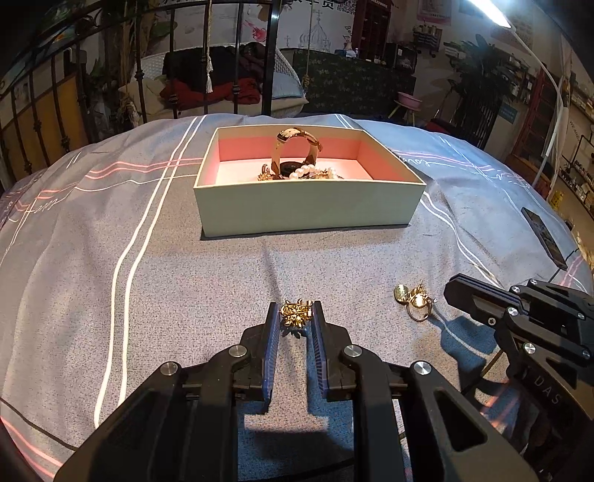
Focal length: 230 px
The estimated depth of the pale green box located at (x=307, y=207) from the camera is 7.0 inches.
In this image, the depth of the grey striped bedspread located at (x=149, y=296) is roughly 5.0 inches.
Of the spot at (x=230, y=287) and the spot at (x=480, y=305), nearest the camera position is the spot at (x=480, y=305).
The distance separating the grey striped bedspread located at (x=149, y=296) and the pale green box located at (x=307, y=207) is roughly 5.3 inches.
